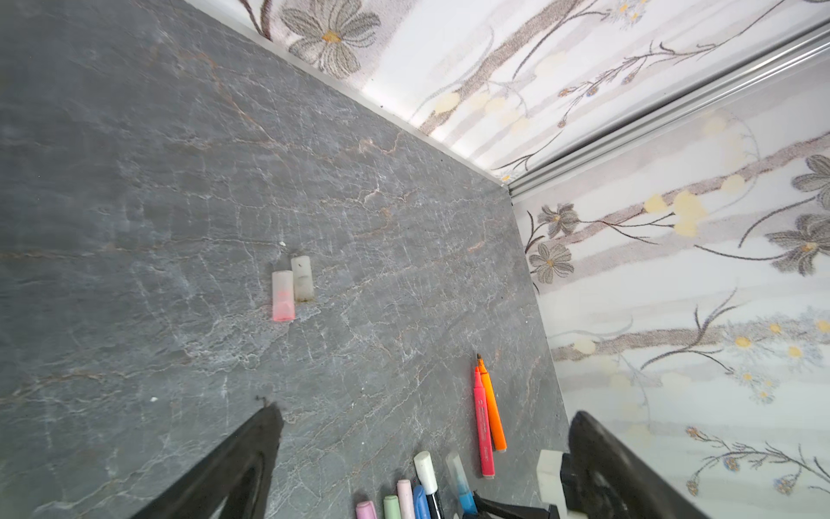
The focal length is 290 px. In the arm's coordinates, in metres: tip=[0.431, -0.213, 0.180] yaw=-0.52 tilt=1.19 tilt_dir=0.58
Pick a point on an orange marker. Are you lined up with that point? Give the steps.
Orange marker: at (497, 431)
Spot straight below the gripper: (231, 427)
Error right in the picture ≈ 0.323 m
Error up in the picture ≈ -0.005 m
Picture right, in the arm's axes = (cos(yaw), sin(yaw)) = (cos(-0.52), sin(-0.52)) = (0.868, -0.497)
Picture up, in the arm's axes = (-sin(yaw), cos(yaw)) = (0.497, 0.868)
Move = error right × picture right + error up × picture up = 0.323 × (0.868, -0.497) + (-0.005) × (0.497, 0.868) = (0.278, -0.165) m
New position = tip + move = (0.431, -0.213) + (0.278, -0.165) = (0.709, -0.378) m
Length of the move = √(0.278² + (-0.165)²) = 0.323 m
Lined up (within 0.02 m)? 0.323 ≥ 0.02, so no
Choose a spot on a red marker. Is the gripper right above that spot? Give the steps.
Red marker: at (480, 397)
Spot straight below the gripper: (231, 427)
Error right in the picture ≈ 0.287 m
Error up in the picture ≈ 0.033 m
Picture right, in the arm's axes = (cos(yaw), sin(yaw)) = (cos(-0.52), sin(-0.52)) = (0.868, -0.497)
Picture up, in the arm's axes = (-sin(yaw), cos(yaw)) = (0.497, 0.868)
Move = error right × picture right + error up × picture up = 0.287 × (0.868, -0.497) + 0.033 × (0.497, 0.868) = (0.266, -0.114) m
New position = tip + move = (0.431, -0.213) + (0.266, -0.114) = (0.697, -0.327) m
Length of the move = √(0.266² + (-0.114)²) = 0.289 m
Lined up (within 0.02 m)? 0.289 ≥ 0.02, so no
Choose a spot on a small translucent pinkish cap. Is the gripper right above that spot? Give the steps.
Small translucent pinkish cap: at (283, 276)
Spot straight below the gripper: (231, 427)
Error right in the picture ≈ 0.003 m
Error up in the picture ≈ 0.097 m
Picture right, in the arm's axes = (cos(yaw), sin(yaw)) = (cos(-0.52), sin(-0.52)) = (0.868, -0.497)
Picture up, in the arm's axes = (-sin(yaw), cos(yaw)) = (0.497, 0.868)
Move = error right × picture right + error up × picture up = 0.003 × (0.868, -0.497) + 0.097 × (0.497, 0.868) = (0.051, 0.083) m
New position = tip + move = (0.431, -0.213) + (0.051, 0.083) = (0.482, -0.130) m
Length of the move = √(0.051² + 0.083²) = 0.097 m
Lined up (within 0.02 m)? 0.097 ≥ 0.02, so no
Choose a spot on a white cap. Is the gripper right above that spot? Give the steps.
White cap: at (425, 469)
Spot straight below the gripper: (231, 427)
Error right in the picture ≈ 0.180 m
Error up in the picture ≈ -0.034 m
Picture right, in the arm's axes = (cos(yaw), sin(yaw)) = (cos(-0.52), sin(-0.52)) = (0.868, -0.497)
Picture up, in the arm's axes = (-sin(yaw), cos(yaw)) = (0.497, 0.868)
Move = error right × picture right + error up × picture up = 0.180 × (0.868, -0.497) + (-0.034) × (0.497, 0.868) = (0.139, -0.119) m
New position = tip + move = (0.431, -0.213) + (0.139, -0.119) = (0.570, -0.332) m
Length of the move = √(0.139² + (-0.119)²) = 0.183 m
Lined up (within 0.02 m)? 0.183 ≥ 0.02, so no
